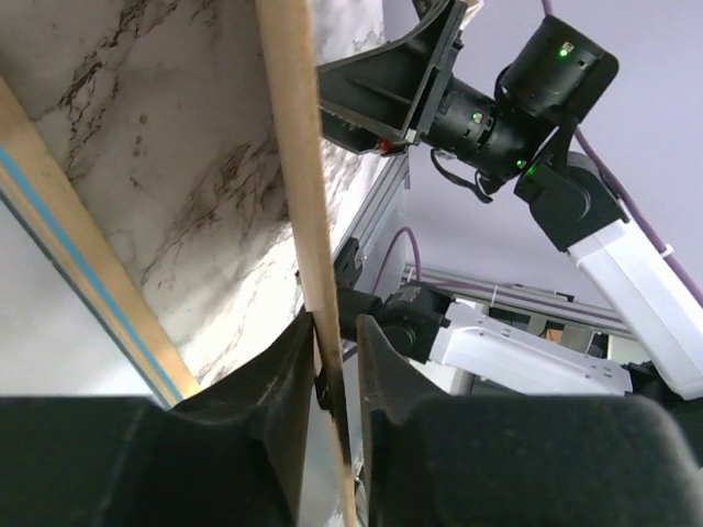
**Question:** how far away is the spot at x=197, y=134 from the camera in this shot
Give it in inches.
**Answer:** Estimated at 11.1in.

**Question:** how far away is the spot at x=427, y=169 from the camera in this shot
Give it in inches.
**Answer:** Estimated at 27.8in.

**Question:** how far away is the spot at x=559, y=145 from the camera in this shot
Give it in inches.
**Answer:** Estimated at 13.0in.

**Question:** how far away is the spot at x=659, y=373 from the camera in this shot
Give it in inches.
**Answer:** Estimated at 15.1in.

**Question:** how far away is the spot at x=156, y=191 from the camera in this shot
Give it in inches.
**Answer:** Estimated at 10.3in.

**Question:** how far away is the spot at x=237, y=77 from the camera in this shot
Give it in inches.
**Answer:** Estimated at 11.9in.

